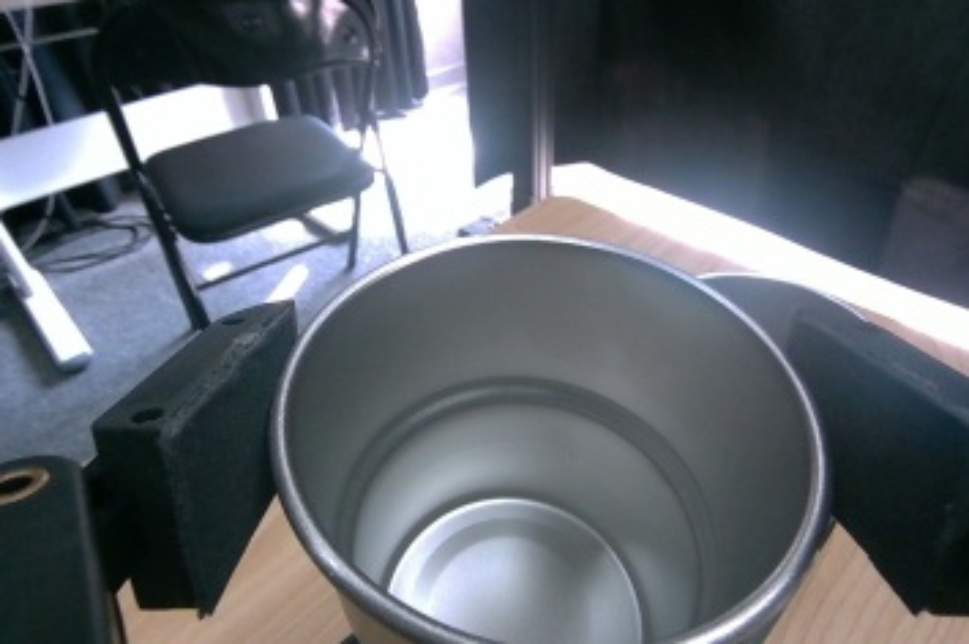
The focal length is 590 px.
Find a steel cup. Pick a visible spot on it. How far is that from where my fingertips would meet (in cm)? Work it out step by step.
Where the fingertips would meet: pixel (533, 356), depth ≈ 11.4 cm
Steel cup: pixel (547, 440), depth ≈ 13.0 cm
Ahead = object depth - fingertip depth = 13.0 - 11.4 = 1.6 cm
Right of the fingertips ≈ 0.4 cm
Down from the fingertips ≈ 2.0 cm
Distance = sqrt(ahead^2 + right^2 + down^2) = sqrt(1.6^2 + 0.4^2 + 2.0^2) = 2.6 cm
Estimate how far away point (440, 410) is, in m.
0.122
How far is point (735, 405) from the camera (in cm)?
9.0
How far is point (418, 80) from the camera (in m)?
2.404
